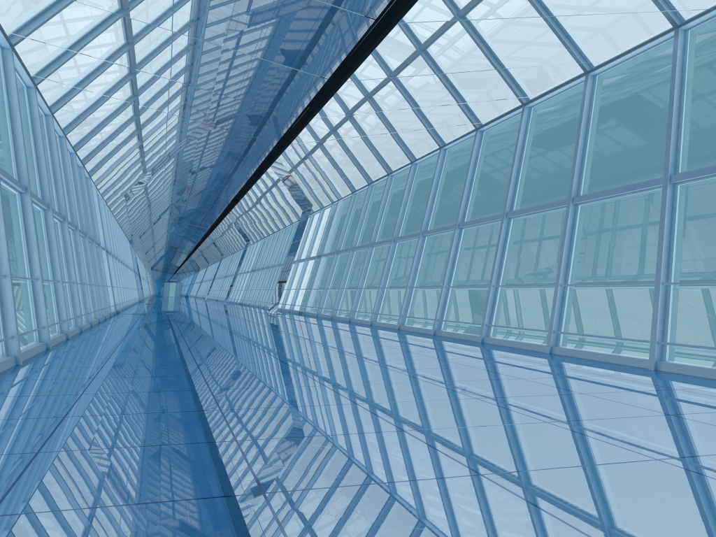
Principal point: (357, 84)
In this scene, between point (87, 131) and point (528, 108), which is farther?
point (87, 131)

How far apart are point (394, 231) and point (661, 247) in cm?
1004

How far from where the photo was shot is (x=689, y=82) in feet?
168

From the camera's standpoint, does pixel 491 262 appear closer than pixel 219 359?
No

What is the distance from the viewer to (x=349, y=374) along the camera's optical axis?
6098 millimetres

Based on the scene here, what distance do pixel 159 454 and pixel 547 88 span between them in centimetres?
935

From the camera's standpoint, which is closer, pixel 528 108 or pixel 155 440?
pixel 155 440

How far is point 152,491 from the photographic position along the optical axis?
2463 millimetres

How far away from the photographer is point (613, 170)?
1813 inches

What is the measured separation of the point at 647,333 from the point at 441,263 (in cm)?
1911

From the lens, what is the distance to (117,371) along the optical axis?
613cm

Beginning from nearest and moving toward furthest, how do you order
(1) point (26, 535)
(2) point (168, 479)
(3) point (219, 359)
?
1. (1) point (26, 535)
2. (2) point (168, 479)
3. (3) point (219, 359)

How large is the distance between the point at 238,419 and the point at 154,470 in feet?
3.97

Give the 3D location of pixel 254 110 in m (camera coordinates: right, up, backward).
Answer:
(-1.77, -0.46, -10.06)

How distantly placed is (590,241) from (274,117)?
3830cm

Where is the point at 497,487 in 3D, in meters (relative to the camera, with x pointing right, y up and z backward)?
(0.60, -1.75, -2.56)

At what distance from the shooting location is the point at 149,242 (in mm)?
43627

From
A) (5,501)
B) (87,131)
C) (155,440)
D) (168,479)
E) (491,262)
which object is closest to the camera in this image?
(5,501)

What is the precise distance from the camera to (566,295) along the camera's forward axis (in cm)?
882

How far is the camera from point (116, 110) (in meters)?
11.8

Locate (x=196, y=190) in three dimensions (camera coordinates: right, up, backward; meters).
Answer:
(-5.05, -3.34, -18.57)

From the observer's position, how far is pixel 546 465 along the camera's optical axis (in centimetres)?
291

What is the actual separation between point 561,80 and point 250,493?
30.4ft
